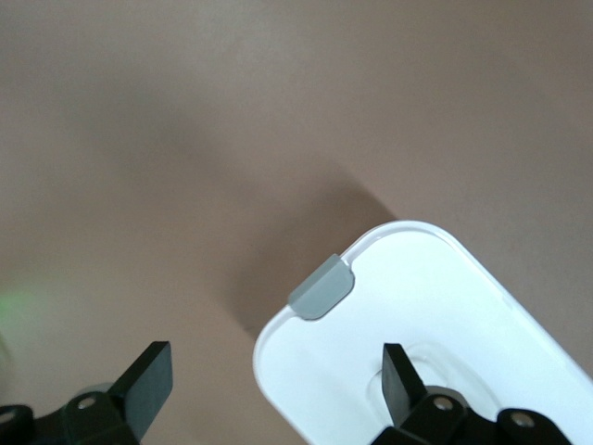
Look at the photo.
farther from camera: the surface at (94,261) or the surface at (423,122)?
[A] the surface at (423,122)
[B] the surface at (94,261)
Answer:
[B] the surface at (94,261)
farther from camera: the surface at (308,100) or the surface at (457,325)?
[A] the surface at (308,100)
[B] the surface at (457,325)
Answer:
[A] the surface at (308,100)
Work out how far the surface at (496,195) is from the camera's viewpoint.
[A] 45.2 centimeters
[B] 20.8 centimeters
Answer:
[A] 45.2 centimeters
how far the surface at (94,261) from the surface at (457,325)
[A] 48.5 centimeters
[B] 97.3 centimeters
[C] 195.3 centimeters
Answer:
[A] 48.5 centimeters
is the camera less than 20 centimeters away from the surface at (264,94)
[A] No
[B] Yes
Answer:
[A] No
